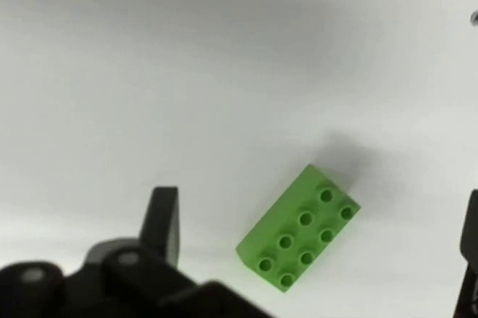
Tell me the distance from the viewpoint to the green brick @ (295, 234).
I'd say 29.2 cm.
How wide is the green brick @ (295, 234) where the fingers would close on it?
3.8 cm
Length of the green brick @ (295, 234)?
Best guess, 6.6 cm.
